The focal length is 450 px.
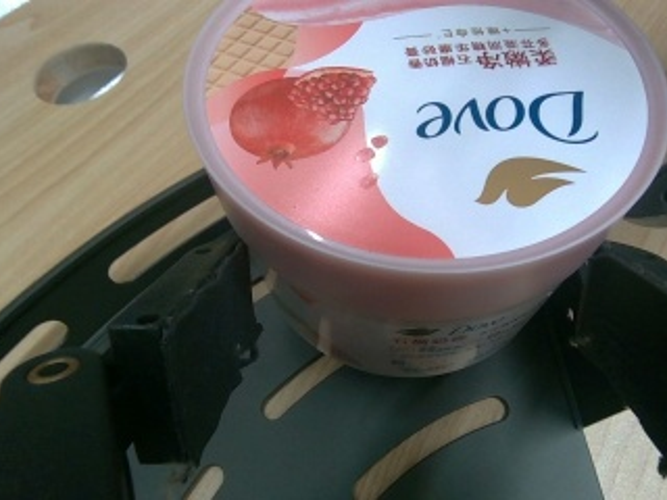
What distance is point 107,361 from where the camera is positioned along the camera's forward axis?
7.0 centimetres

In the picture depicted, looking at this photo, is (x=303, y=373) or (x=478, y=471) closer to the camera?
(x=478, y=471)

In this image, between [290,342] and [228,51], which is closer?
[228,51]

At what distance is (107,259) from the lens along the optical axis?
0.509 feet

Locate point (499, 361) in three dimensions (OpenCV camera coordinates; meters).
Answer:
(0.058, 0.039, 0.153)

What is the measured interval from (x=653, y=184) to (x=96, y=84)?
0.899ft

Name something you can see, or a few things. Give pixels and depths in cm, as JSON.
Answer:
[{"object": "dark slotted plate", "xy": [403, 415], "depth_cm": 14.9}]

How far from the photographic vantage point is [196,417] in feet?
0.249

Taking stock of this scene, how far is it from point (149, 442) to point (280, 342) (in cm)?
9.4

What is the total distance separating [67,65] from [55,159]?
2.99 inches

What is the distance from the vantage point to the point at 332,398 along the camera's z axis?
0.508ft

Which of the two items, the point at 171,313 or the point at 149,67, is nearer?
the point at 171,313

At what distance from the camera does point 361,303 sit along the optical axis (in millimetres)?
72

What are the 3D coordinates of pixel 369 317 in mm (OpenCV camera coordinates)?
(6, 12, 77)

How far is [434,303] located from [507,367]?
10.1 cm

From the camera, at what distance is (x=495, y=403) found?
0.484 ft

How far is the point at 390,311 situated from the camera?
0.072 meters

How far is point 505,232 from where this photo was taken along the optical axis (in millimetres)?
62
